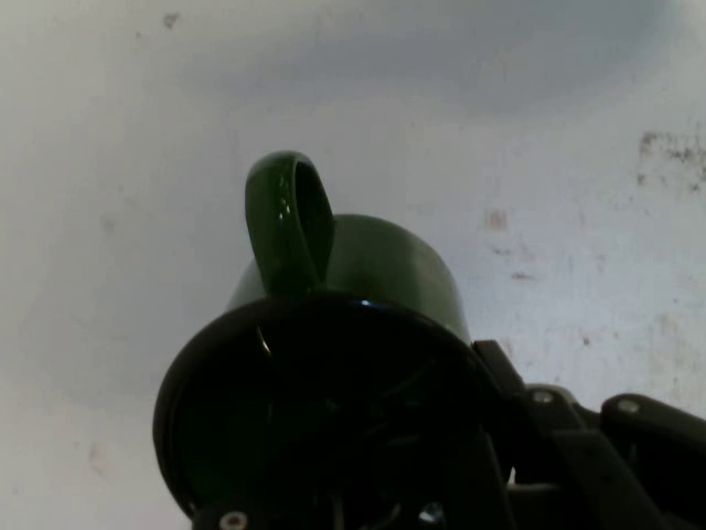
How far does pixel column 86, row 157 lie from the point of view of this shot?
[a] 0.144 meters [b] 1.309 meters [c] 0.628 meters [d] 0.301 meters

d

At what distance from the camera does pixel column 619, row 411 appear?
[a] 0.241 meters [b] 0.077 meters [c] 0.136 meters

c

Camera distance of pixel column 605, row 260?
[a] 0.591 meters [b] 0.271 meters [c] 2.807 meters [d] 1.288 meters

b

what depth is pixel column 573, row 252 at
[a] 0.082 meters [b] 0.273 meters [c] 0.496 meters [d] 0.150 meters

b

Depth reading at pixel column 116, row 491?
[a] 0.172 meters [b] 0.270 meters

b

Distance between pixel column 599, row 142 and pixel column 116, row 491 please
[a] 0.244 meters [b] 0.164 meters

a

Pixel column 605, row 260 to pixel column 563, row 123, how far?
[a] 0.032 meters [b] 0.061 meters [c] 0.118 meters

b

